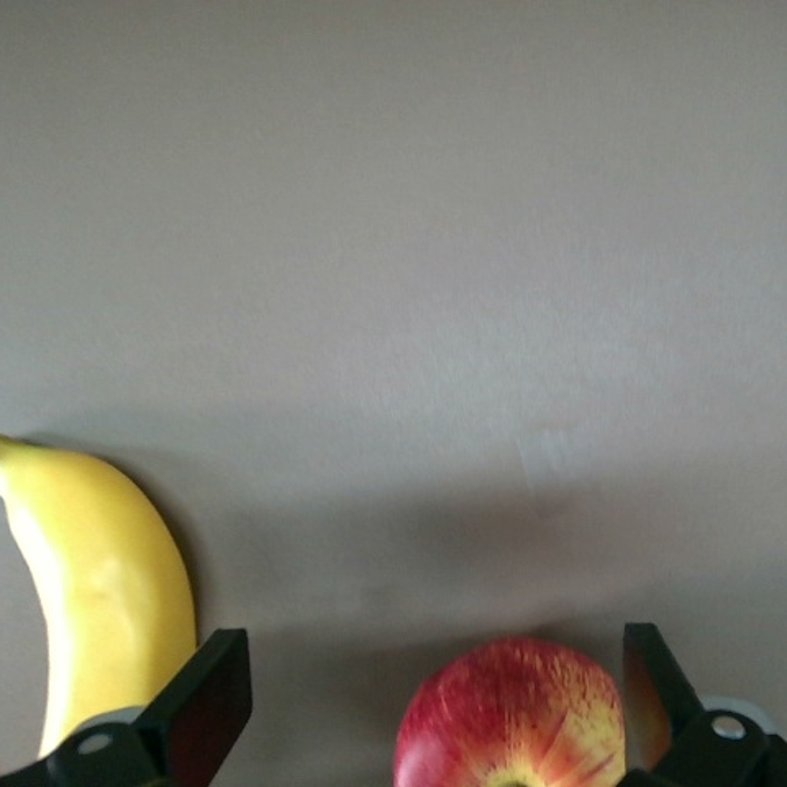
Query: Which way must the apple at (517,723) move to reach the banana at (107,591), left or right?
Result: Left
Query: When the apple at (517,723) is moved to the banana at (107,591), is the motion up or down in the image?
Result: Up
